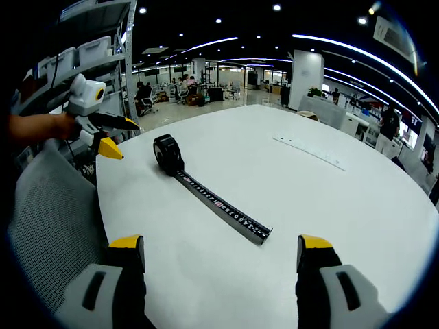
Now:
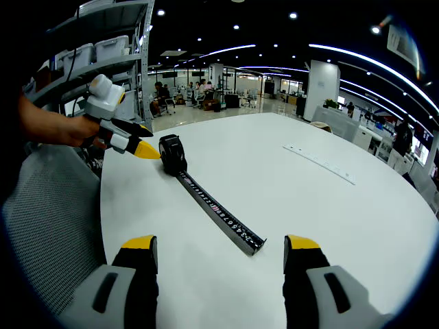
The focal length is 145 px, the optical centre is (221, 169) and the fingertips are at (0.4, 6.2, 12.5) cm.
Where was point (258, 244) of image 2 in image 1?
[265, 234]
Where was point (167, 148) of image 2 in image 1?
[163, 149]
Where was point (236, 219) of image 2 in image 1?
[242, 213]
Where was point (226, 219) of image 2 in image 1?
[232, 214]
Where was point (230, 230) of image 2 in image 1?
[237, 223]
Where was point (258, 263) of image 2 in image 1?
[267, 251]
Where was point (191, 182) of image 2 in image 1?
[191, 181]
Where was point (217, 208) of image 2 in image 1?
[221, 203]
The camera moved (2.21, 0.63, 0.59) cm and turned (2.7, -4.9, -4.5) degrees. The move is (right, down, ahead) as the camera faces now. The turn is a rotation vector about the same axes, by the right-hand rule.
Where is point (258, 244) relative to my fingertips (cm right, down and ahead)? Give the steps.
Match in image 1: (265, 234)
Lens distortion: large, but it mostly cancels out here
Without the rotation = (265, 234) rotated by (-2.7, 4.9, 4.5) degrees = (274, 248)
Disparity in x = 274 - 258 = 16 px
Pixels from centre = 274 - 221 = 53 px
Depth = (focal length * move right - pixels from centre * move ahead) / disparity = (145 * 2.21 - 53 * 0.59) / 16 = (320.45 - 31.27) / 16 = 289.18 / 16 = 18.1 cm
Right of the camera ≈ 5.1 cm
Down from the camera ≈ 10.6 cm
From the fingertips = (right, down, depth) - fingertips = (5.1, 10.6, 18.1) - (0.4, 6.2, 12.5) = (4.7, 4.4, 5.6) cm
Between the fingers? no
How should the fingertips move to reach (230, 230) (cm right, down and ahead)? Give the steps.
Match in image 1: (237, 223)
Lens distortion: small
Without the rotation = (237, 223) rotated by (-2.7, 4.9, 4.5) degrees = (245, 233)
Disparity in x = 245 - 230 = 15 px
Pixels from centre = 245 - 221 = 24 px
Depth = (focal length * move right - pixels from centre * move ahead) / disparity = (145 * 2.21 - 24 * 0.59) / 15 = (320.45 - 14.16) / 15 = 306.29 / 15 = 20.4 cm
Right of the camera ≈ 1.3 cm
Down from the camera ≈ 9.1 cm
From the fingertips = (right, down, depth) - fingertips = (1.3, 9.1, 20.4) - (0.4, 6.2, 12.5) = (0.9, 2.9, 7.9) cm
Between the fingers? no
